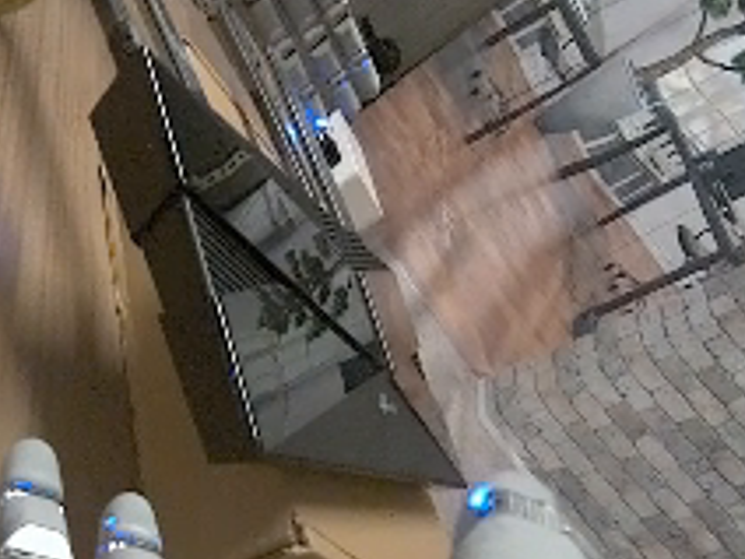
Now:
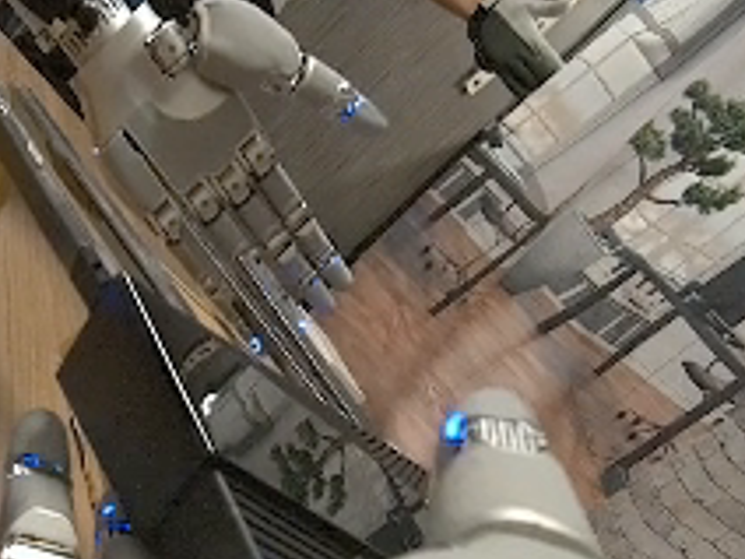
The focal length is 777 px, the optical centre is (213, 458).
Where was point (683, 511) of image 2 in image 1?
[634, 361]
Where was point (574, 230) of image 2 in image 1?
[620, 78]
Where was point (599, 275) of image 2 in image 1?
[629, 129]
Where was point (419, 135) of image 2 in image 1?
out of view
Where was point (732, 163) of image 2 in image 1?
out of view
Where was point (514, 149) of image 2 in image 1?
out of view
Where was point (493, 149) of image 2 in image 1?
out of view
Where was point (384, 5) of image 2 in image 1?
out of view
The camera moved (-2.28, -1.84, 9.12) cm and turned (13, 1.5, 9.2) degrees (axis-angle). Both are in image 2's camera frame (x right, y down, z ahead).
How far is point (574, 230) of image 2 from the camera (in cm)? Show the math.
Same point in image 1: (620, 78)
Lens distortion: small, but non-square pixels can throw off triangulation
Depth by eye: about 90.6 cm
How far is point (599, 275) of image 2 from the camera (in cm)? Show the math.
Same point in image 1: (629, 129)
Lens distortion: small, but non-square pixels can throw off triangulation
Depth by eye: about 84.2 cm
